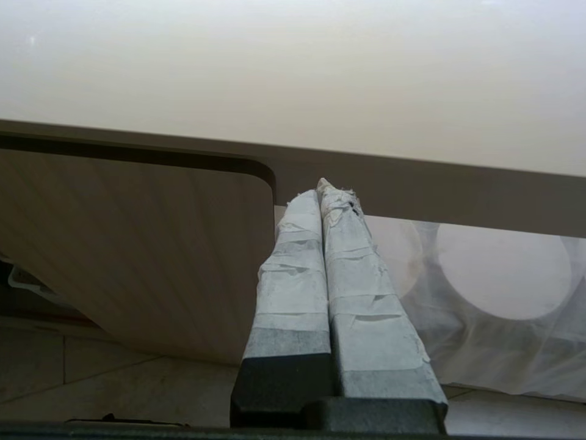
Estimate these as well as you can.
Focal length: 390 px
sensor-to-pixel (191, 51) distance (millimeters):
356
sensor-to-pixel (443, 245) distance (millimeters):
717
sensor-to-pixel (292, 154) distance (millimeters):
303
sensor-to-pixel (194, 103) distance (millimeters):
318
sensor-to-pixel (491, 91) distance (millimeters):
342
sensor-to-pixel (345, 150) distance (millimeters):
297
